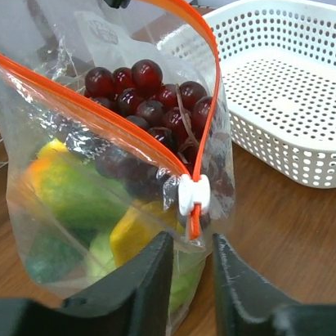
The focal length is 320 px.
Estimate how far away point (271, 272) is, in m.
0.30
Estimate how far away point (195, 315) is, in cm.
28.3
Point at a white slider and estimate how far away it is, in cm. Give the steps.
Location: (193, 195)
Edges: (178, 195), (210, 195)
Span in the image = 210 − 178 = 32 px
Actual span ≈ 1.4 cm
Depth = focal length × actual span / span in the image = 320 × 1.4 / 32 = 14.0 cm
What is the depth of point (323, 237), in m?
0.31
